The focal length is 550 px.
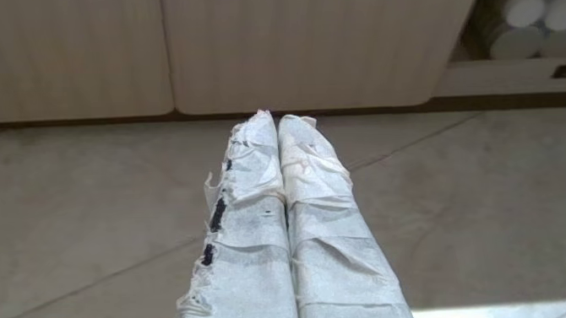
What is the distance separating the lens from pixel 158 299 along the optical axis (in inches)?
29.85

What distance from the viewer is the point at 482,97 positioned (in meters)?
1.000

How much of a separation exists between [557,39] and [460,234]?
1.184ft

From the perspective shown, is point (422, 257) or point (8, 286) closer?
point (8, 286)

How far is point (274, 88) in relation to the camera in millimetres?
868

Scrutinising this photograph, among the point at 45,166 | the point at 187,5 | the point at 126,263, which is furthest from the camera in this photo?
the point at 45,166

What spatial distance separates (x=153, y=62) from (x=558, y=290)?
0.667m

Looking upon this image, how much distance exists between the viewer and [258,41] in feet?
2.572

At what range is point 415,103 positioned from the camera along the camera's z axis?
94.0cm

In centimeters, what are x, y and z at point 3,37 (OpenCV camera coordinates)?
(-38.2, -16.7, 72.1)

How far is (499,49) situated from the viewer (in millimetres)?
939

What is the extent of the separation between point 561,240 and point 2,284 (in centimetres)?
82.7

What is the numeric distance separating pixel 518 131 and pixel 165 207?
2.021ft

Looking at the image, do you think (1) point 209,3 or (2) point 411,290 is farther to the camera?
(2) point 411,290

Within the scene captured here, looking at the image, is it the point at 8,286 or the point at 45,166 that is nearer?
the point at 8,286

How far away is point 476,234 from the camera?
2.823 feet

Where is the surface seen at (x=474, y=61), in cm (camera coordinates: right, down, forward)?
(30.6, -15.8, 92.4)

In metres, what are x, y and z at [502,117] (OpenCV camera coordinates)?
(0.381, -0.072, 1.006)

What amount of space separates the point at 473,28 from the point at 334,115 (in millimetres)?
277

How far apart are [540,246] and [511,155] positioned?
170 millimetres

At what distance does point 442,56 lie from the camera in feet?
2.806

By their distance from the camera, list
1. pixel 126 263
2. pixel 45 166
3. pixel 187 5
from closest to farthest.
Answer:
pixel 187 5 < pixel 126 263 < pixel 45 166

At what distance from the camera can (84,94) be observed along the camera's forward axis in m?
0.826
